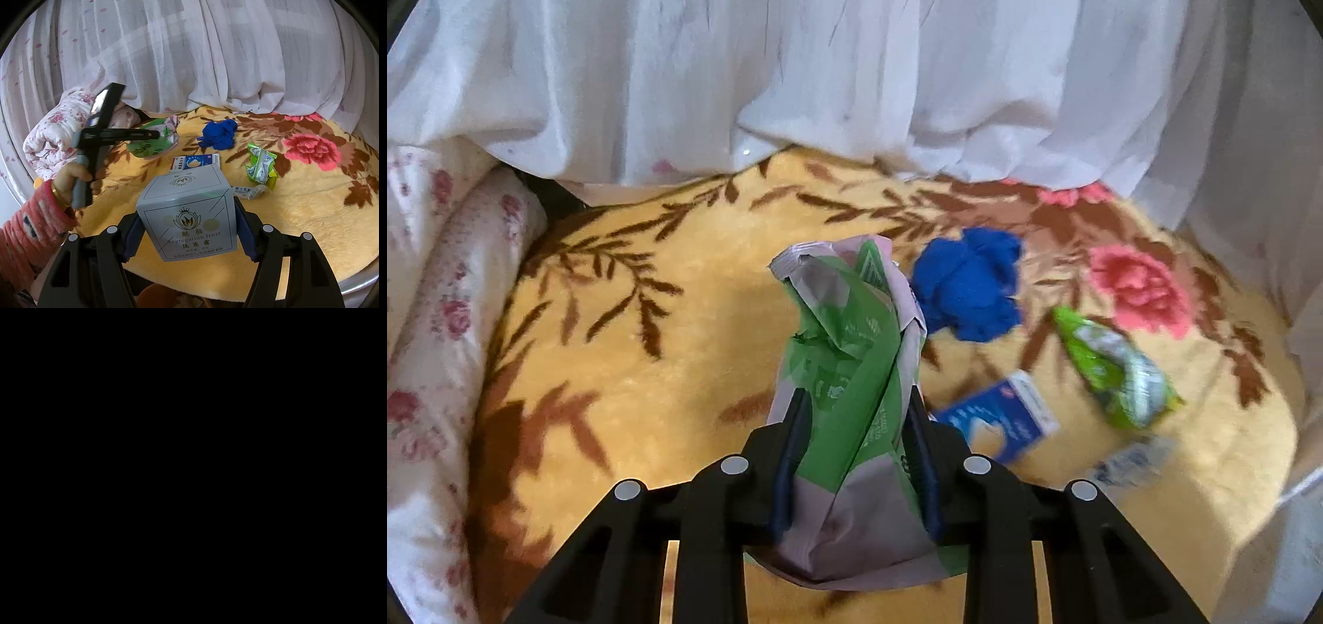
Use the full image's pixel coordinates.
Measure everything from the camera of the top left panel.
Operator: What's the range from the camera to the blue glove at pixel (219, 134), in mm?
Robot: 374 mm or so.
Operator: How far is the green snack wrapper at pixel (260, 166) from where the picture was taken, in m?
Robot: About 0.27 m.
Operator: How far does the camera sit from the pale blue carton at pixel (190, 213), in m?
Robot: It's roughly 0.09 m from the lens.
